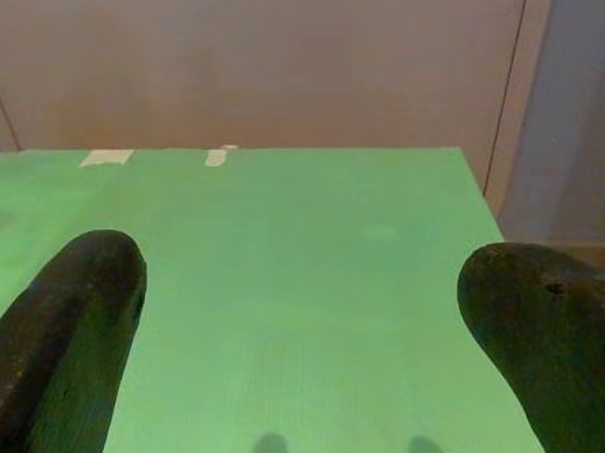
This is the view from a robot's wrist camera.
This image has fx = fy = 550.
Estimate the real-world distance between the point at (253, 323) and the point at (421, 62). Answer: 0.658 m
Estimate the real-world distance between the point at (590, 418) and the point at (117, 334). Answer: 0.069 m
Estimate the real-world distance between the point at (94, 238) and the point at (431, 222). Answer: 0.373 m
